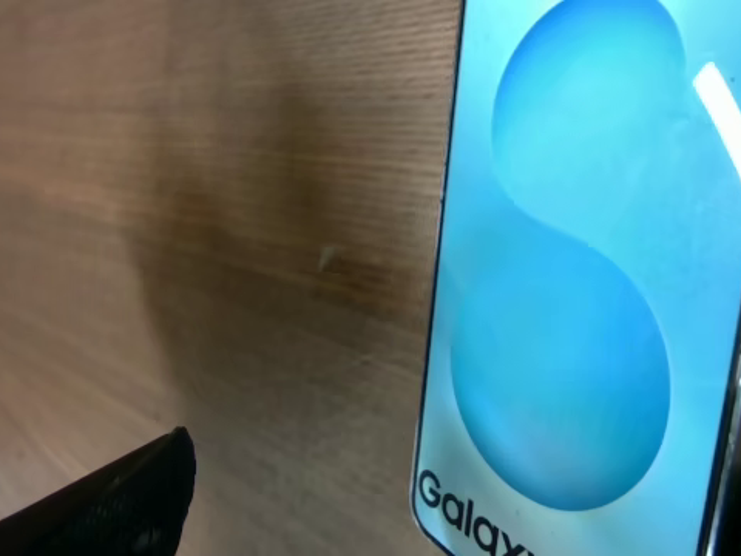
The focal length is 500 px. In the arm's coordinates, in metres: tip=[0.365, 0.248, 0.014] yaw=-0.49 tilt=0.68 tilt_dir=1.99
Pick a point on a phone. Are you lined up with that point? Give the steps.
Phone: pixel (630, 99)
Spot straight below the gripper: (501, 419)
Error right in the picture ≈ 0.032 m
Error up in the picture ≈ 0.065 m
Picture right, in the arm's axes = (cos(yaw), sin(yaw)) = (cos(-0.49), sin(-0.49)) = (0.882, -0.471)
Picture up, in the arm's axes = (-sin(yaw), cos(yaw)) = (0.471, 0.882)
Move = error right × picture right + error up × picture up = 0.032 × (0.882, -0.471) + 0.065 × (0.471, 0.882) = (0.059, 0.042) m
Target = tip + move = (0.365, 0.248) + (0.059, 0.042) = (0.424, 0.290) m
Distance to move = √(0.059² + 0.042²) = 0.072 m
Lined up (within 0.02 m)? 0.072 ≥ 0.02, so no
